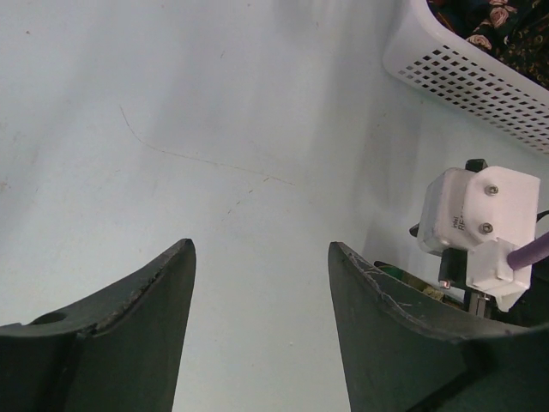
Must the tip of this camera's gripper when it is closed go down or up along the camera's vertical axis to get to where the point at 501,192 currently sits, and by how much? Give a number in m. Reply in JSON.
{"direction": "up", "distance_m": 0.024}

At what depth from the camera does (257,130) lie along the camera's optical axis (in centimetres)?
34.4

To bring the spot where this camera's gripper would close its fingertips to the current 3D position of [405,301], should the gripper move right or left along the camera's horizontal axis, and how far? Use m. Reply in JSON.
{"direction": "right", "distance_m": 0.037}

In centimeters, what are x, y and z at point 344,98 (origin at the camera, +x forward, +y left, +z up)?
(38.4, -7.2, 11.2)

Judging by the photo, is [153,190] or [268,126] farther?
[268,126]

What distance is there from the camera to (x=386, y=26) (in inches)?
16.83

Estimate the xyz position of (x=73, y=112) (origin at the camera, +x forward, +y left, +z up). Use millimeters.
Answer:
(291, 163, 75)

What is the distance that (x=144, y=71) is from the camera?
0.319 m

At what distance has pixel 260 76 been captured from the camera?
1.169 ft

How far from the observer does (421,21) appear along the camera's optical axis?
300mm

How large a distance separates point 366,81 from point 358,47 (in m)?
0.041

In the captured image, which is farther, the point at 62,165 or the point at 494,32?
the point at 494,32

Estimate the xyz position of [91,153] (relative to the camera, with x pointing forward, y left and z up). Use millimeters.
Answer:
(290, 147, 42)

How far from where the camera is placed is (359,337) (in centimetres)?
10.2

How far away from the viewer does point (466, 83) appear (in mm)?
361

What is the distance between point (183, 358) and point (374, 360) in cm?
22.8

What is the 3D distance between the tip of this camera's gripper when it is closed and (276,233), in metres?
0.179

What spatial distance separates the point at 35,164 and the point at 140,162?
7.6 cm

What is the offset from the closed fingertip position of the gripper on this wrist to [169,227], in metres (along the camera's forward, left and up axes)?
(0.149, 0.079, 0.000)

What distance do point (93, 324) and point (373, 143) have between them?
0.356m

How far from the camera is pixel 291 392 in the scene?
0.303 metres

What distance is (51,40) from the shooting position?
298 mm

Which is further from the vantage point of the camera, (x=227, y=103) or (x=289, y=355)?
(x=227, y=103)

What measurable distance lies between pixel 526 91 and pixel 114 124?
0.357 m

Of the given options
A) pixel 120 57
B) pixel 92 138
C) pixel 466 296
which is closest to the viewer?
pixel 466 296

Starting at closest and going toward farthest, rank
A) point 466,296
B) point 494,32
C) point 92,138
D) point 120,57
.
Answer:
point 466,296
point 92,138
point 120,57
point 494,32

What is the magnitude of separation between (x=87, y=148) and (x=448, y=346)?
301 millimetres
